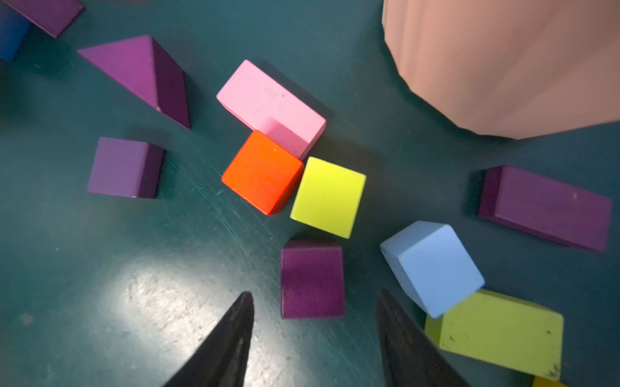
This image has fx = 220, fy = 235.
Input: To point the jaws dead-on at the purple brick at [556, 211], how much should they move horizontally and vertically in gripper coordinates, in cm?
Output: right: 13.4 cm and up: 2.1 cm
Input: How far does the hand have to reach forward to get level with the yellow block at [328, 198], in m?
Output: 0.029 m
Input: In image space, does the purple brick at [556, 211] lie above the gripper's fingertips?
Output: yes
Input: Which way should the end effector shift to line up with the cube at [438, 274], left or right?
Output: right
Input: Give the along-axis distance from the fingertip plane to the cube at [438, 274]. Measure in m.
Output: 0.010 m
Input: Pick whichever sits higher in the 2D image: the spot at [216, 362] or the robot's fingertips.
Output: the robot's fingertips
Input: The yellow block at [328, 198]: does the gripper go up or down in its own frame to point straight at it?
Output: up
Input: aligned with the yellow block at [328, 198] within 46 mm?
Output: yes
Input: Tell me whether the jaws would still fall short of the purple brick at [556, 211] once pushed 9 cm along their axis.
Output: no
